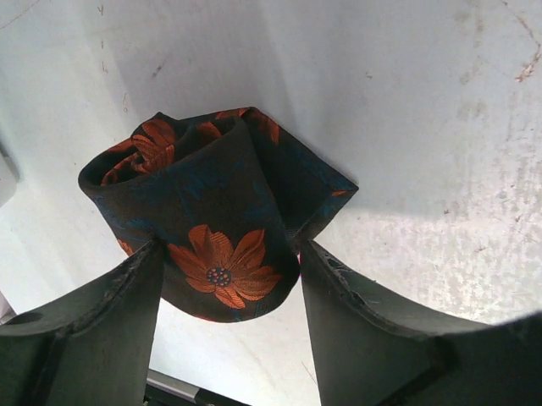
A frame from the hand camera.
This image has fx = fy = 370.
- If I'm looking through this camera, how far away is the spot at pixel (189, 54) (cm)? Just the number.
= 15.4
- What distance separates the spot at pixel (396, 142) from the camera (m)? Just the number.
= 0.138
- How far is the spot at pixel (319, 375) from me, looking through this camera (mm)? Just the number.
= 118
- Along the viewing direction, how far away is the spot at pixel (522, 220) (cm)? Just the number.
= 13.4
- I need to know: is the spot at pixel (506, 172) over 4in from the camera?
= yes
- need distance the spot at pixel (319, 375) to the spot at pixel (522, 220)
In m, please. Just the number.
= 0.089
